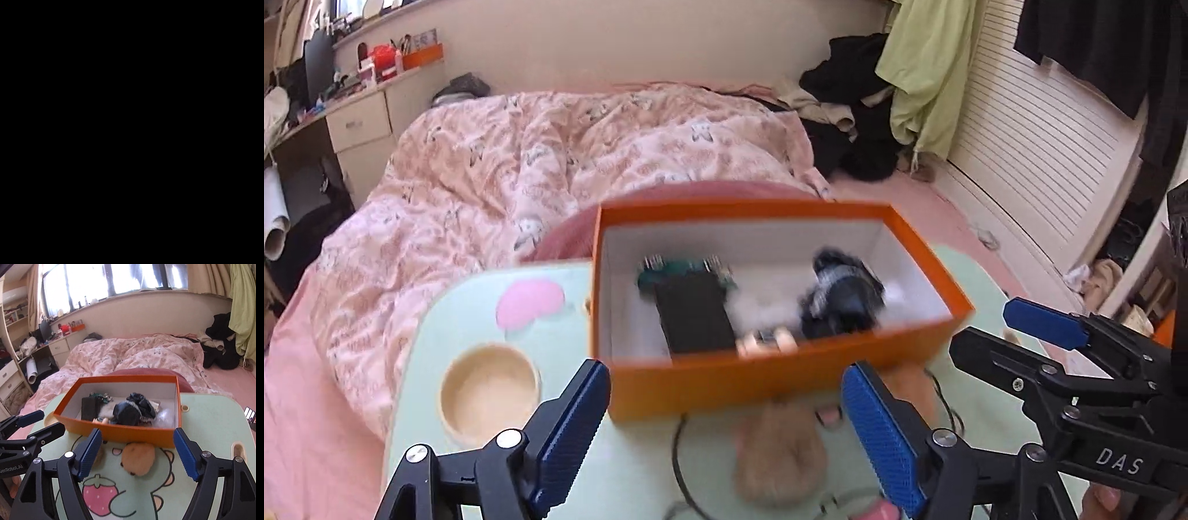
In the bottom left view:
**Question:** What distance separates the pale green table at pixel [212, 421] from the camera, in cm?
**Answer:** 20.5 cm

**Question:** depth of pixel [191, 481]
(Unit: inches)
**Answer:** 5.2 in

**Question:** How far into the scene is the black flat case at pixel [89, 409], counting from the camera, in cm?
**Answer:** 25.2 cm

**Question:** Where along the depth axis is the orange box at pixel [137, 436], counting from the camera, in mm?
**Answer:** 176 mm

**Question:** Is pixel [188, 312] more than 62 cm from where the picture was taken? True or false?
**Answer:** true

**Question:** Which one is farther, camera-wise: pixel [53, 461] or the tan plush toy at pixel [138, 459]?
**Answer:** the tan plush toy at pixel [138, 459]

